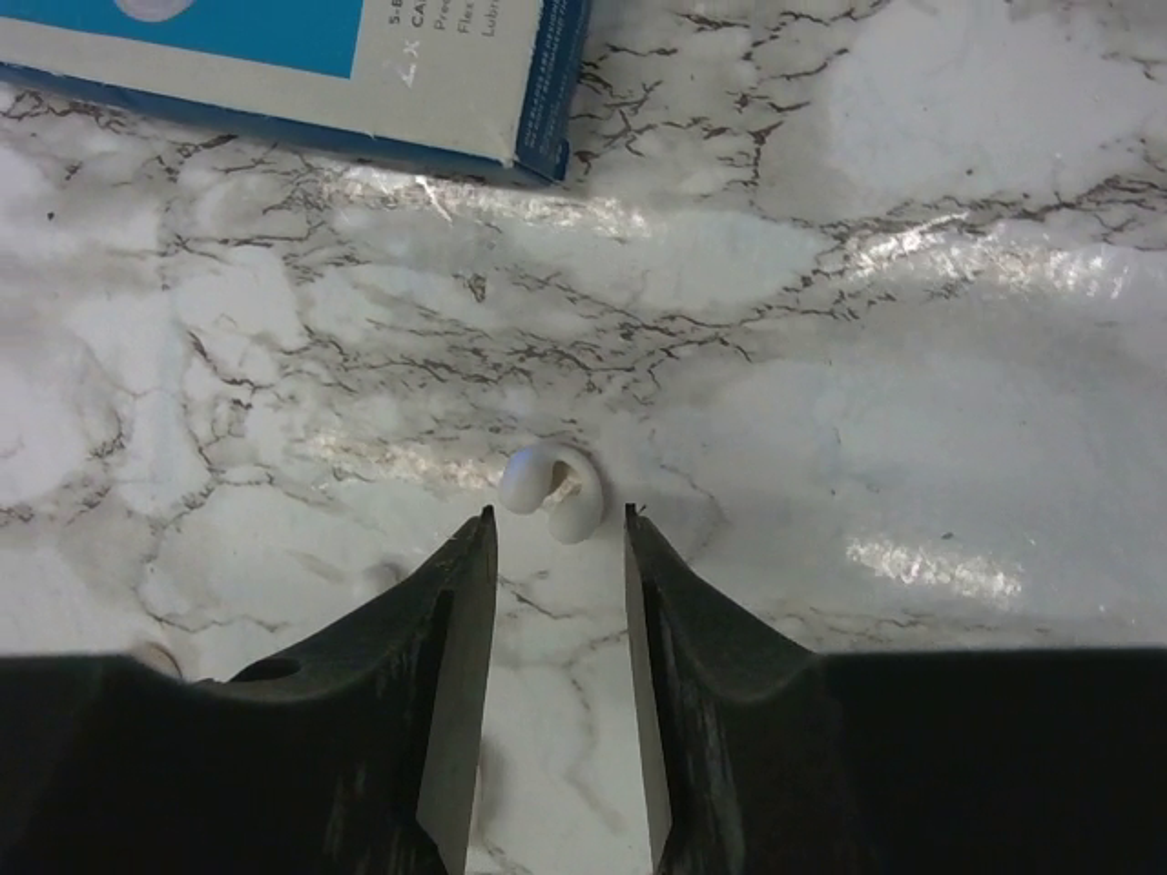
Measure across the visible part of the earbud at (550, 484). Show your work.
Physical size ≈ 2.9 cm
Opposite edges: (510, 459), (603, 517)
Size in pixels = √((603 − 510)² + (517 − 459)²) = 110 px
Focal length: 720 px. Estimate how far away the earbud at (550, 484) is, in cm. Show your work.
Depth = focal length × physical size / size in pixels = 720 × 2.9 / 110 = 19.0 cm
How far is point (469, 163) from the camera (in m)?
0.156
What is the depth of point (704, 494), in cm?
18.6
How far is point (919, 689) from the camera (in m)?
0.033
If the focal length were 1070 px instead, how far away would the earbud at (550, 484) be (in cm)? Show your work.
Depth = focal length × physical size / size in pixels = 1070 × 2.9 / 110 = 28.2 cm
